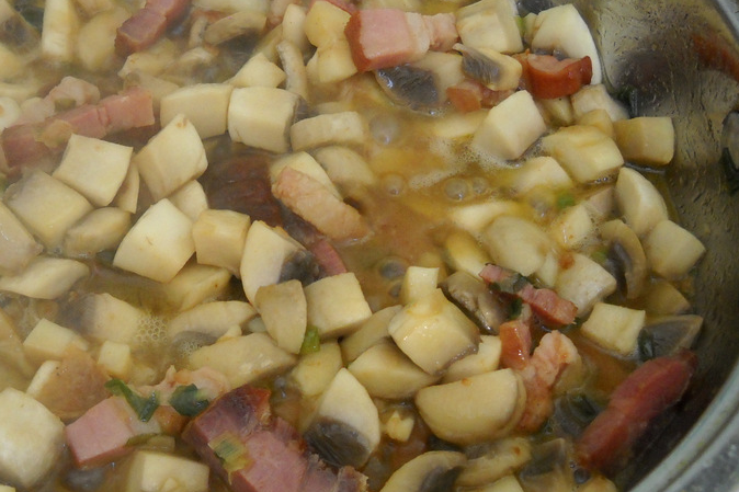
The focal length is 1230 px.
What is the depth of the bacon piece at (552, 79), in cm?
36.6
